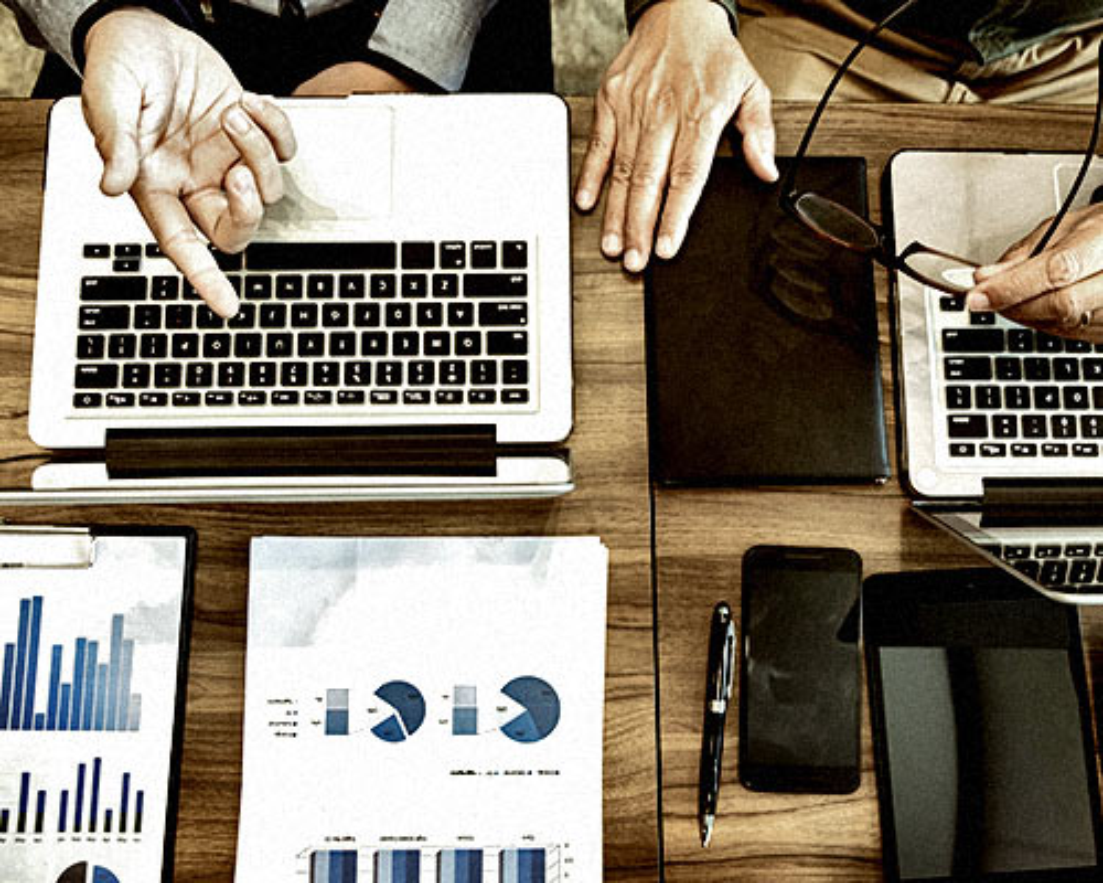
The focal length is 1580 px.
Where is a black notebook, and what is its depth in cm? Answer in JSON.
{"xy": [764, 341], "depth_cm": 97.2}
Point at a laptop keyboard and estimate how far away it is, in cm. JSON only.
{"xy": [312, 330], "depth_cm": 95.4}
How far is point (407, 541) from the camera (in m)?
0.970
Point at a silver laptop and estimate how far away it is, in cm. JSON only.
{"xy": [325, 316], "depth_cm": 95.5}
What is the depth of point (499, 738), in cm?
95.1
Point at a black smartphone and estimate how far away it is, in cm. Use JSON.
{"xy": [799, 669], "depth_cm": 95.4}
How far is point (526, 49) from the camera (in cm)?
119.0
